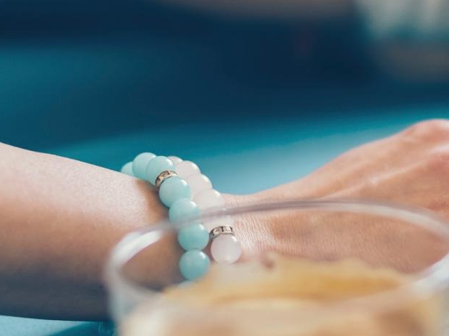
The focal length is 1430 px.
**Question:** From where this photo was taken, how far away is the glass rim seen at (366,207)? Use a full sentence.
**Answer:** The range from the camera to the glass rim seen at (366,207) is 15 inches.

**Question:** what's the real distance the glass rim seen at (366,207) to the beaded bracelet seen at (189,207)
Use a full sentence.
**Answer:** Going straight from the glass rim seen at (366,207) to the beaded bracelet seen at (189,207) covers 5 inches.

